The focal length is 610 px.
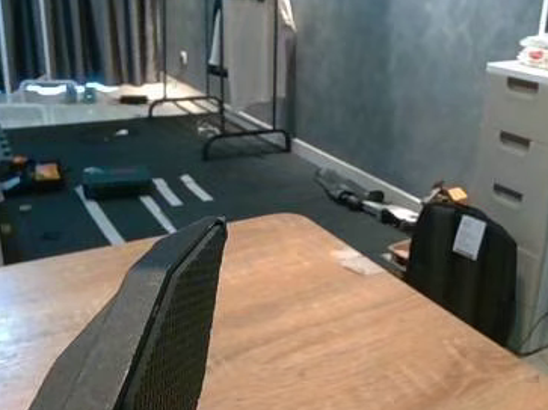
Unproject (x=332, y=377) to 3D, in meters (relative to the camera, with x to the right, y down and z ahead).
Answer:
(0.041, 0.115, 0.416)

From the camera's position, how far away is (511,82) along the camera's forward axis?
1421 mm

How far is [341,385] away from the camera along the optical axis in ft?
1.343

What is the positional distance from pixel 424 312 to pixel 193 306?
16.80 inches

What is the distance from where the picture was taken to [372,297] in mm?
517

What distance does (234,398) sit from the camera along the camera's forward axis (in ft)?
1.308

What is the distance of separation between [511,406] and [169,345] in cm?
35.9

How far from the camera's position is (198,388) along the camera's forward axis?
95 mm

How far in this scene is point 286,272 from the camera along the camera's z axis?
56.2 cm

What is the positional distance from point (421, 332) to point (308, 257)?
158 mm

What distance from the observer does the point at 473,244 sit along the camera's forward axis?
1.438 metres

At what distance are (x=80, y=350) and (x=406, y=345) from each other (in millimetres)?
399

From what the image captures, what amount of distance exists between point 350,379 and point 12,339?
0.791 ft

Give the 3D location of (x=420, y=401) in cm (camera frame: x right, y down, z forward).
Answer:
(9.4, 12.5, 39.0)

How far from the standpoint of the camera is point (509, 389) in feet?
1.305

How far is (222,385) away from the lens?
1.351 feet

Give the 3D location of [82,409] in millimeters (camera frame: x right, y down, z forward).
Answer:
(-20, 22, 70)
